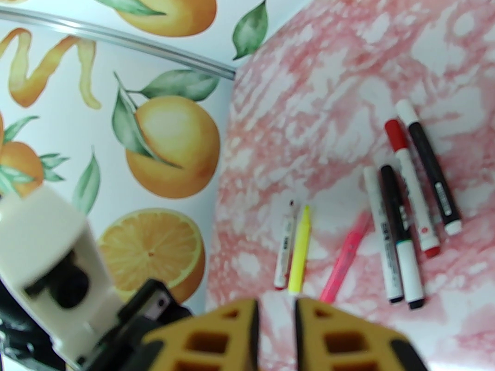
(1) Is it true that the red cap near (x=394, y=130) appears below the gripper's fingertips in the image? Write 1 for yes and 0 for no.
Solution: 0
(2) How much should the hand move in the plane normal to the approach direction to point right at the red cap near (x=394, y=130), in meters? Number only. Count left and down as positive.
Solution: (-0.114, 0.024)
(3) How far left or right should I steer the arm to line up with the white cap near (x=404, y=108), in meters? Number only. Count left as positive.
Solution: -0.124
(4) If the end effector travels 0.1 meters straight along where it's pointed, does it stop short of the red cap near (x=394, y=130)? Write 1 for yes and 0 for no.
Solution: 1
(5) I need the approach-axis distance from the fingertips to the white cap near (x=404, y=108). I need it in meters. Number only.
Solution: 0.224
